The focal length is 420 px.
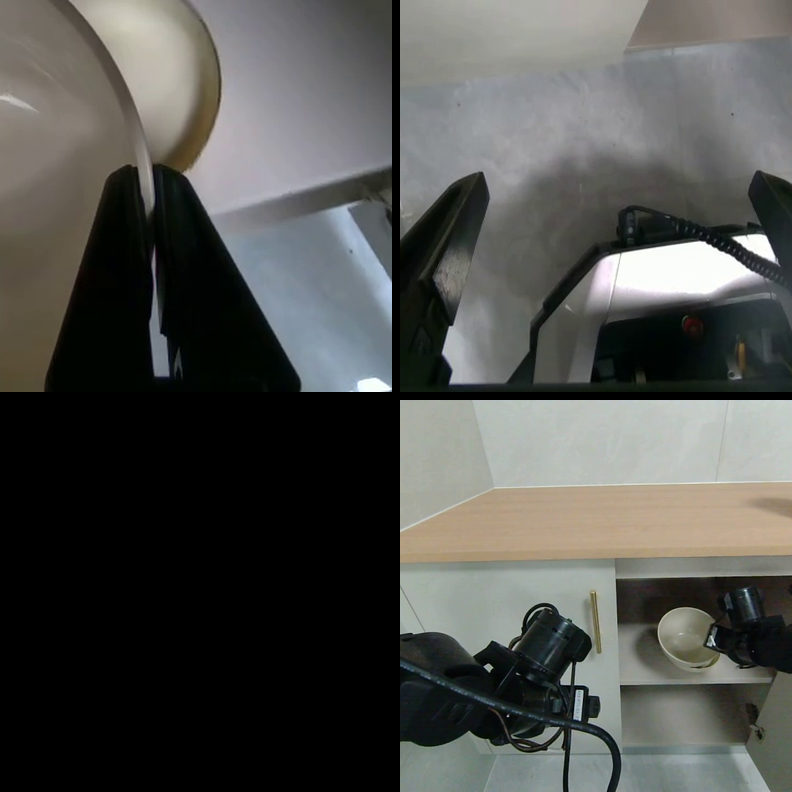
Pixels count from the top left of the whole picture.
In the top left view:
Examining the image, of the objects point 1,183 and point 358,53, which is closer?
point 1,183

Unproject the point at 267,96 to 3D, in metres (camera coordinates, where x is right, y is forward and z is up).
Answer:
(0.041, 0.262, 0.059)

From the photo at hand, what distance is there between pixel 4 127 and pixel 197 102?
5.05 inches

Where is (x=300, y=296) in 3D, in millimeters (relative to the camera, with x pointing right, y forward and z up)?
(141, 625, -140)

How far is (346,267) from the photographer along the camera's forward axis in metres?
0.62

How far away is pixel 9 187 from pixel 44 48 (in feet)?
0.21

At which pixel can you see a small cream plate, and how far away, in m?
(175, 53), 0.271 m

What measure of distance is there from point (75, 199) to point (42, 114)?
0.130 ft

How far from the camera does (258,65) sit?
0.869 feet

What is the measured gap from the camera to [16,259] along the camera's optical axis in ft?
0.58

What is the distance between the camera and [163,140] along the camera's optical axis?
0.27 metres

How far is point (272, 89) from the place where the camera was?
0.26 meters

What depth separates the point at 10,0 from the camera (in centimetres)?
13.5

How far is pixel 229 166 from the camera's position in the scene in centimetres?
26.1

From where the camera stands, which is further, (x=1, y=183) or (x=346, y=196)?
(x=346, y=196)

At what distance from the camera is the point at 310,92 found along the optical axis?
0.26 meters

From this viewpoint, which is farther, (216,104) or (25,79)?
(216,104)

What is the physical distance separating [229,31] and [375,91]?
0.09 meters
